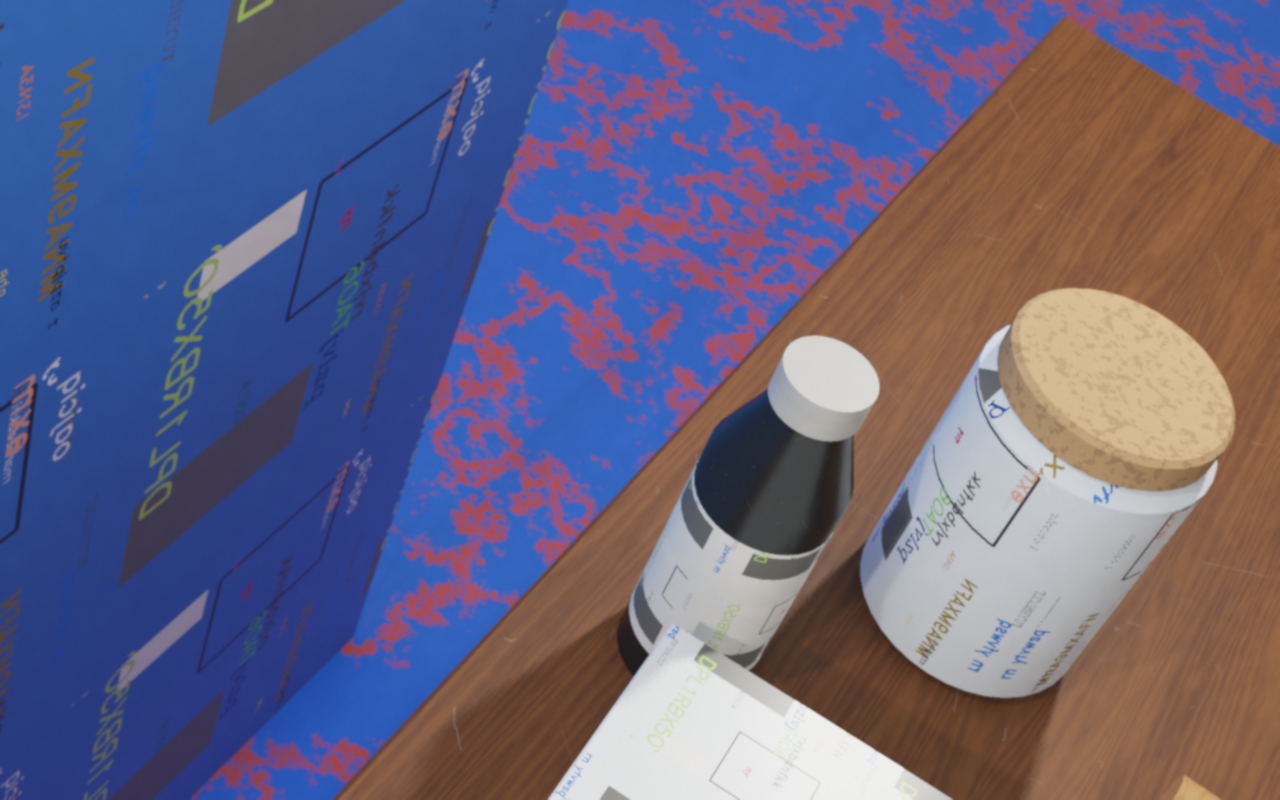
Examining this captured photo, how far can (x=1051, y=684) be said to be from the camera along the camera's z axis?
2.335ft

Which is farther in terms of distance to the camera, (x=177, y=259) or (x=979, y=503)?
(x=177, y=259)

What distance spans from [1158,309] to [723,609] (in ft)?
1.157

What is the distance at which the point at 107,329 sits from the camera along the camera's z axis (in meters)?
0.932

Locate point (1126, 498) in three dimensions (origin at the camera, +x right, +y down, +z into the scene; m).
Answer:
(0.153, 0.031, 0.629)

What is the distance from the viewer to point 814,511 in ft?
1.965

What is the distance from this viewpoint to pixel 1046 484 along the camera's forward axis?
630 millimetres

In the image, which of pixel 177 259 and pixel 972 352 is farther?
pixel 177 259

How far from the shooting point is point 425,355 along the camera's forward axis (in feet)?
4.555

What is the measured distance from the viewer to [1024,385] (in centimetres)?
62.9

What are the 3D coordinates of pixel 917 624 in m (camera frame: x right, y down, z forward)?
(0.096, 0.078, 0.691)

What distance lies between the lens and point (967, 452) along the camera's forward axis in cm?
65.3

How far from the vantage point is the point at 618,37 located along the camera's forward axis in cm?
237.2

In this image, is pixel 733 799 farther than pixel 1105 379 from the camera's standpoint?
No

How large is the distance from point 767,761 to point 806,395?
0.352 ft

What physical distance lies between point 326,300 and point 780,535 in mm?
608

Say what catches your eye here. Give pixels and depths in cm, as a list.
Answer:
- jar (1046, 491): 63.1 cm

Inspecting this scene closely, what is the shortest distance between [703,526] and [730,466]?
0.081 feet
